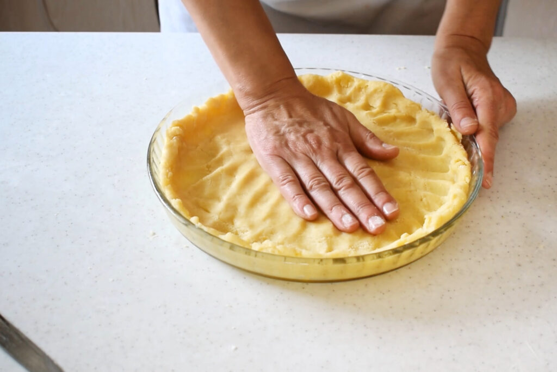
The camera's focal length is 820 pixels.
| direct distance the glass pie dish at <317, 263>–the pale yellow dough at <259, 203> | 0.109 m |
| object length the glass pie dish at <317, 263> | 0.254 m |
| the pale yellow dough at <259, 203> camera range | 0.754 m |
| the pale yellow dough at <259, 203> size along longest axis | 0.287 m |
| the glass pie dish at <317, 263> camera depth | 0.669 m |
